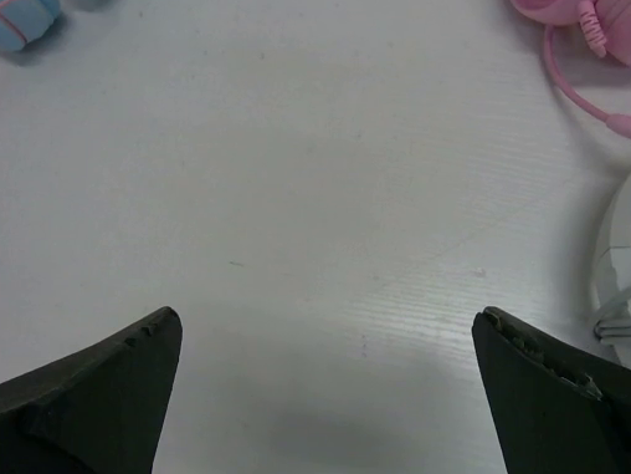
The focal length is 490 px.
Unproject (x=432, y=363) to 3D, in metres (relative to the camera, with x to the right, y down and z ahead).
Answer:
(0.067, 0.073, 0.277)

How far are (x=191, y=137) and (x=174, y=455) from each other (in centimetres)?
20.4

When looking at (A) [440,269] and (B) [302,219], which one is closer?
(A) [440,269]

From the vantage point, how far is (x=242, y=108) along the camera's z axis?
1.101 feet

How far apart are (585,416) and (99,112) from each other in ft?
1.182

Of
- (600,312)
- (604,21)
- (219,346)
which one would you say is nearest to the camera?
(600,312)

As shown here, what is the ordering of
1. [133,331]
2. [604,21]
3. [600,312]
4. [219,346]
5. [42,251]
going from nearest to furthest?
[133,331] < [600,312] < [604,21] < [219,346] < [42,251]

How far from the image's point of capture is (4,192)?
13.96 inches

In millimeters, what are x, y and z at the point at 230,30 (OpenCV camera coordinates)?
(-61, -147, 352)

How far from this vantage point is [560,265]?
0.905 ft

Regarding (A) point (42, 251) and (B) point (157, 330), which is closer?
(B) point (157, 330)

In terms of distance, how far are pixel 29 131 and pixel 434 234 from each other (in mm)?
299

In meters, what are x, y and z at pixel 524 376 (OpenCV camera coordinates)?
(0.048, 0.032, 0.109)

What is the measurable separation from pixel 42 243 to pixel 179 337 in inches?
9.51

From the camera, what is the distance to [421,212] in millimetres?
297

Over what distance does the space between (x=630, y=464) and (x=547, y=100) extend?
0.903ft

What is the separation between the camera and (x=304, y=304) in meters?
0.298

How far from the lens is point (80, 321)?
1.055 ft

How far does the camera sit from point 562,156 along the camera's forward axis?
28.9cm

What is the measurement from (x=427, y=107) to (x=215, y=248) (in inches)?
6.43

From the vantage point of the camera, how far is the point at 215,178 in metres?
0.327

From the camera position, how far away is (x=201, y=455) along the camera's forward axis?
28.9 cm

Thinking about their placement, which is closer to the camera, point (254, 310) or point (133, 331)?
point (133, 331)
